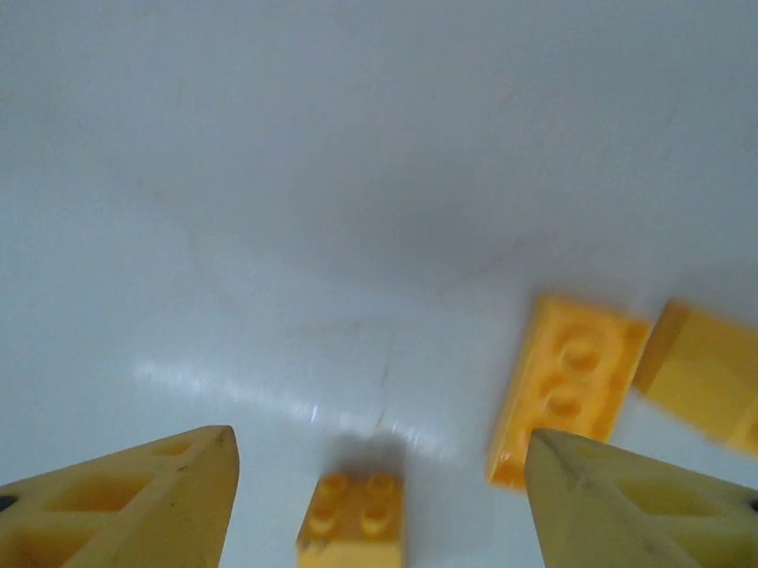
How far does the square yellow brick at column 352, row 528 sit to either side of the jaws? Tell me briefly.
Should be 0.9 cm left.
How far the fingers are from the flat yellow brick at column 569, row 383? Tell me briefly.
The gap is 7.4 cm.
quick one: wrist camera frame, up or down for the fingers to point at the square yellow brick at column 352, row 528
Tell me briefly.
In the picture, down.
